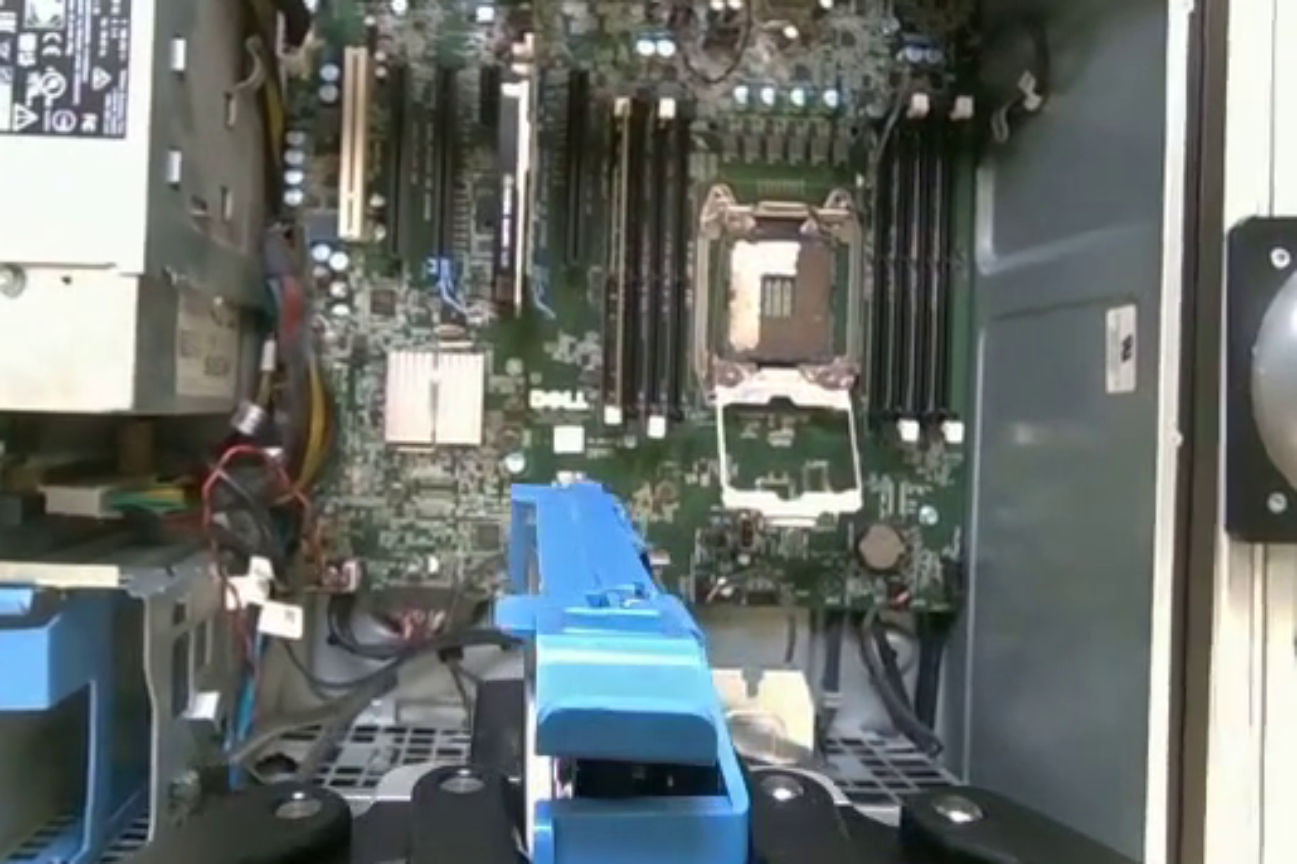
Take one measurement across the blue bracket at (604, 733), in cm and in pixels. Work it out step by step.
Real size ≈ 2.0 cm
Endpoints: (535, 744), (722, 717)
Size in pixels = √((722 − 535)² + (744 − 717)²) = 189 px
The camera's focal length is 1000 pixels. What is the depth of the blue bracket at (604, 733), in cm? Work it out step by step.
Depth = focal length × real size / size in pixels = 1000 × 2.0 / 189 = 10.6 cm
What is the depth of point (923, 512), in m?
0.47
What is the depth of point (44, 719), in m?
0.40
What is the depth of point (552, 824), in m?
0.10
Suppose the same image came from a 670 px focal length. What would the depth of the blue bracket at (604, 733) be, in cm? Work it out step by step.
Depth = focal length × real size / size in pixels = 670 × 2.0 / 189 = 7.1 cm
